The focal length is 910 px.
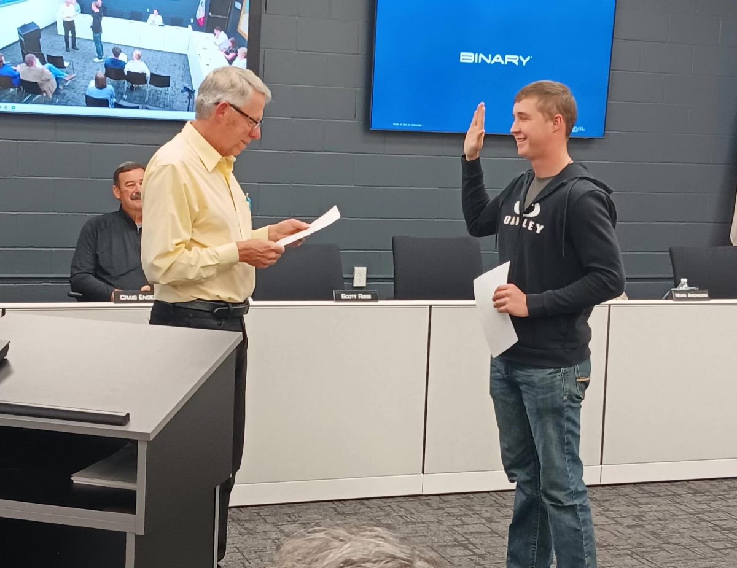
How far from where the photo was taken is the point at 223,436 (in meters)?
1.62

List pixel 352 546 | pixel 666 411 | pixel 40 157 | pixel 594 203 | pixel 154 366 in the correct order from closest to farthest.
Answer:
pixel 352 546, pixel 154 366, pixel 594 203, pixel 666 411, pixel 40 157

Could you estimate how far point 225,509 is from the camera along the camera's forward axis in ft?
8.73

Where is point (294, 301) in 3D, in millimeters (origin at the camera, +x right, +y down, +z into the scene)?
(-272, 63, 3357)

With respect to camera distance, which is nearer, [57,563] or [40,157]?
[57,563]

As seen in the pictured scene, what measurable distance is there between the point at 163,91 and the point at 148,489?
361 centimetres

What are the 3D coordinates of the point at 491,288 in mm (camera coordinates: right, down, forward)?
(322, 11, 2396)

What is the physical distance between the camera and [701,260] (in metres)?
4.37

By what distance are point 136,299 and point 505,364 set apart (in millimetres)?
1412

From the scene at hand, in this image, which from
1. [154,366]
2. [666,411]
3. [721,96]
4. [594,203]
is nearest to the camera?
[154,366]

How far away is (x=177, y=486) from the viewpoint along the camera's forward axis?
1388 millimetres

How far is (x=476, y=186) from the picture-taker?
8.68 feet

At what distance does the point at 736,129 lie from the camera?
5.54m

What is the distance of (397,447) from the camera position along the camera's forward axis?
3.44 m

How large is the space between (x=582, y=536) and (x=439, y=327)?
1265mm

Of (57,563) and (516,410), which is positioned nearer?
(57,563)

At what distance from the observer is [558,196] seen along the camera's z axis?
89.0 inches

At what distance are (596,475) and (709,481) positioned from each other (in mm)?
513

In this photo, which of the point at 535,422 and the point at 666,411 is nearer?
the point at 535,422

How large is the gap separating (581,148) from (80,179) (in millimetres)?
2800

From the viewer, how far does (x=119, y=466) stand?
56.4 inches

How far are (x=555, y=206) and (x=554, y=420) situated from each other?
1.77 feet

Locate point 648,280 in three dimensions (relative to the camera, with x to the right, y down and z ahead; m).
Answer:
(1.70, -0.02, 5.55)
